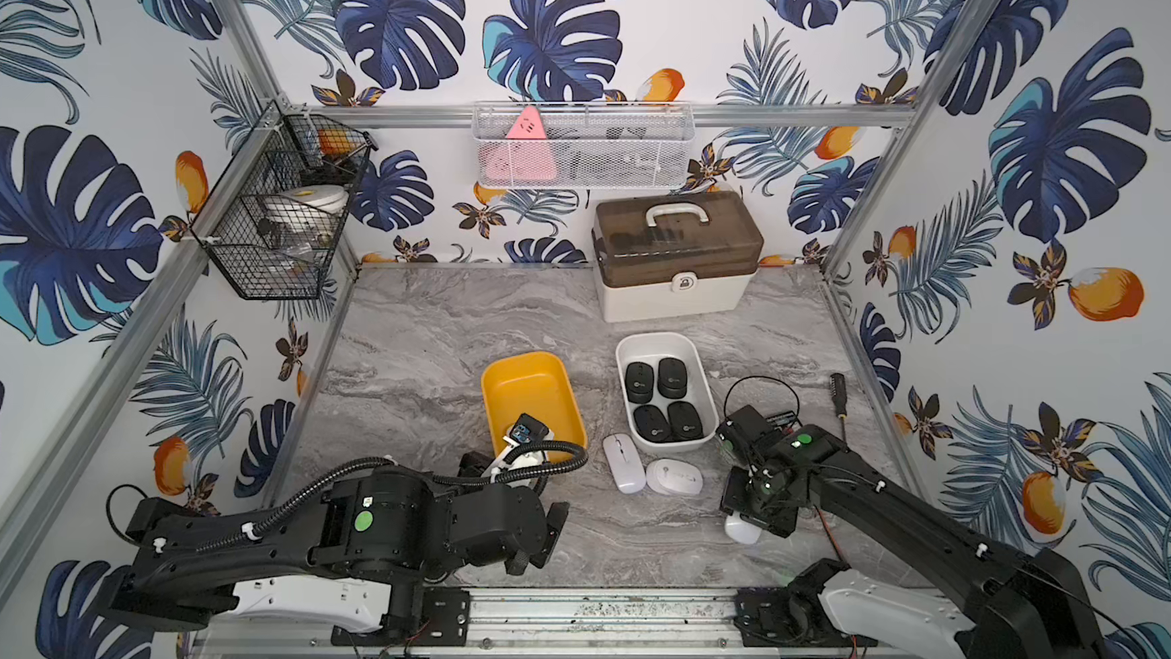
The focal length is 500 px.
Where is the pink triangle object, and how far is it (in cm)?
(521, 154), 89.1 cm
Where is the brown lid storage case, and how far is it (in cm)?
(675, 254), 95.8 cm
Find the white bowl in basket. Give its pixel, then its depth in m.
(306, 204), 0.810 m
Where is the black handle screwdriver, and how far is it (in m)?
(839, 380), 1.004 m
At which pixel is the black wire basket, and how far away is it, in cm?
(275, 219), 82.0 cm
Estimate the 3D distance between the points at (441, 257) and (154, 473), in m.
0.73
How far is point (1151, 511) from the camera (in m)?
0.57
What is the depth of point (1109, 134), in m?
0.62
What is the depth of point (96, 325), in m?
0.58
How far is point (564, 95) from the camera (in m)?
0.94
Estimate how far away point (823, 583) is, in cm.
65.6
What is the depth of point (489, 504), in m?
0.42
